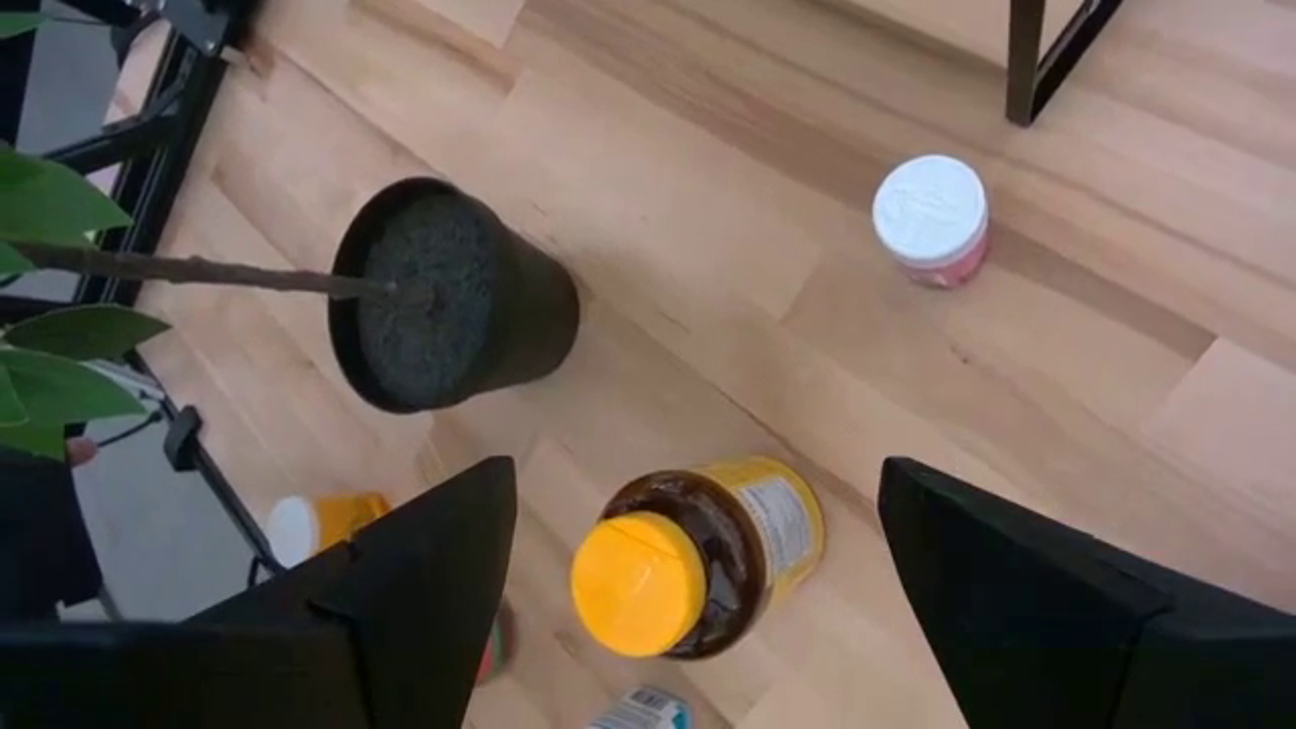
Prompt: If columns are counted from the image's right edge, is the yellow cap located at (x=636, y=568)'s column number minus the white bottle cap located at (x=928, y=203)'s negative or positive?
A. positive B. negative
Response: A.

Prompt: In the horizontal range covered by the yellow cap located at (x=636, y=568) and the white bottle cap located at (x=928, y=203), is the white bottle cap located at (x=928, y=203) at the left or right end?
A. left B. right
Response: B.

